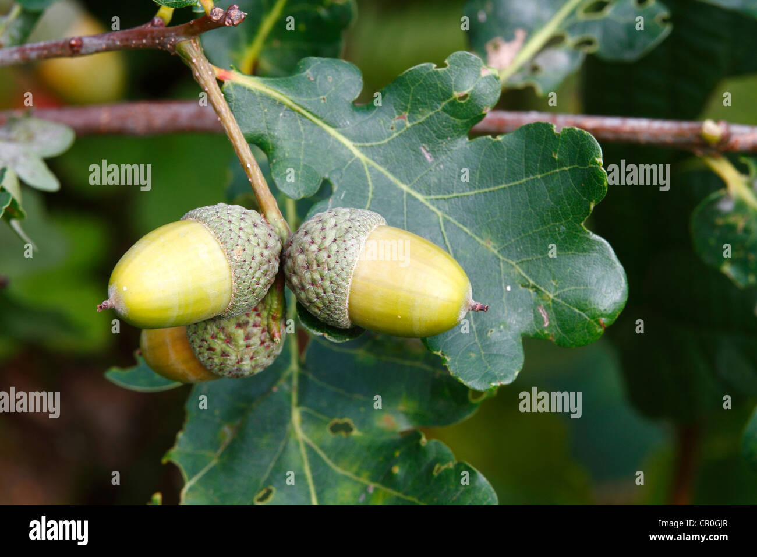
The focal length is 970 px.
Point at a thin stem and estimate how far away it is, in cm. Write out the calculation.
Pixel: (233, 133)
Endpoints: (186, 42), (285, 240)
Size in the image = √((285 − 186)² + (240 − 42)²) = 221 px
Real size ≈ 3.4 cm
Distance = focal length × real size / size in the image = 970 × 3.4 / 221 = 14.9 cm
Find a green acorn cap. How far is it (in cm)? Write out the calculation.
Pixel: (328, 260)
Endpoints: (312, 313), (345, 208)
Size in the image = √((345 − 312)² + (313 − 208)²) = 110 px
Real size ≈ 1.6 cm
Distance = focal length × real size / size in the image = 970 × 1.6 / 110 = 14.1 cm
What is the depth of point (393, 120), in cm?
16.1
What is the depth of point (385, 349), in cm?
17.7
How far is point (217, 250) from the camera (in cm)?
14.0
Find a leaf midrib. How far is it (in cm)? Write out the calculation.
Pixel: (388, 175)
Endpoints: (233, 72), (597, 324)
Size in the image = √((597 − 233)² + (324 − 72)²) = 443 px
Real size ≈ 7.3 cm
Distance = focal length × real size / size in the image = 970 × 7.3 / 443 = 16.0 cm
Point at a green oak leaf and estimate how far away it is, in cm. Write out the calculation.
Pixel: (453, 194)
Endpoints: (232, 73), (617, 313)
Size in the image = √((617 − 232)² + (313 − 73)²) = 454 px
Real size ≈ 7.3 cm
Distance = focal length × real size / size in the image = 970 × 7.3 / 454 = 15.6 cm
